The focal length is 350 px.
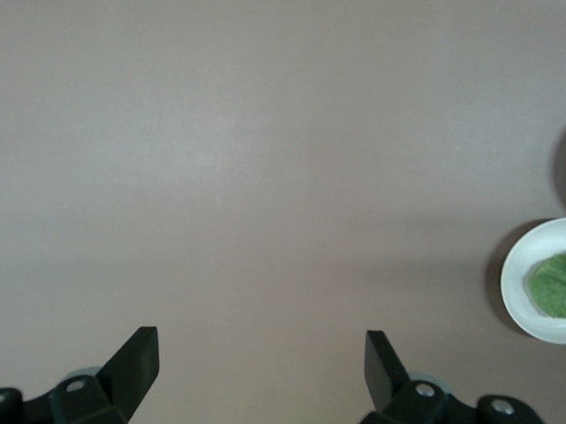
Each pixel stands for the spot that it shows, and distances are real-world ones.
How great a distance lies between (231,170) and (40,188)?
33.5 cm

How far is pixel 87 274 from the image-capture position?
24.12 inches

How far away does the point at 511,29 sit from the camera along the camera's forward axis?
52.5 centimetres

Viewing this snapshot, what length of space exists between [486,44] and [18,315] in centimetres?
90.6

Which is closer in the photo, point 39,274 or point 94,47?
point 94,47

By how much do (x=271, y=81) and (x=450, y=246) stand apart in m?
0.390

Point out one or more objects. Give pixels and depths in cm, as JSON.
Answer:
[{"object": "lettuce", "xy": [553, 286], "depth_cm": 54.3}, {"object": "beige-pink plate", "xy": [521, 268], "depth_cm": 55.1}]

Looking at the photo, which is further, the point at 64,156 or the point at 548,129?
the point at 64,156

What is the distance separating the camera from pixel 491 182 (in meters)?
0.549

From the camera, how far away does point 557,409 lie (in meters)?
0.576

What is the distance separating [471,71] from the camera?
1.753 feet

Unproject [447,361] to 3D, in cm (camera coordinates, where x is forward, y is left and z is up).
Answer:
(58.2, -27.5, -25.1)

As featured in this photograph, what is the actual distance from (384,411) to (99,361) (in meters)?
0.681

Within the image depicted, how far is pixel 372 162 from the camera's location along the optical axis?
0.558 m

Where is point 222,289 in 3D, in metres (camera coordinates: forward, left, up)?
(0.598, 0.103, -0.131)

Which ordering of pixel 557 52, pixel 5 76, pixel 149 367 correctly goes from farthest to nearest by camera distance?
1. pixel 5 76
2. pixel 557 52
3. pixel 149 367

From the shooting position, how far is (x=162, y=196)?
589 mm

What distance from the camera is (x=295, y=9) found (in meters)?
0.544
